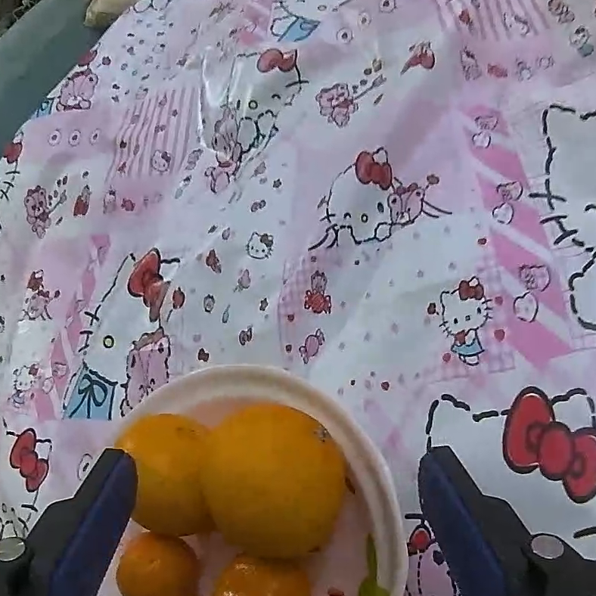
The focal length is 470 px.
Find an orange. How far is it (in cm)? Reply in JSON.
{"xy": [272, 467], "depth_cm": 16.5}
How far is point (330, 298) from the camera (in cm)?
23.5
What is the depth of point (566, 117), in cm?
19.0
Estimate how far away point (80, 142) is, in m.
0.421
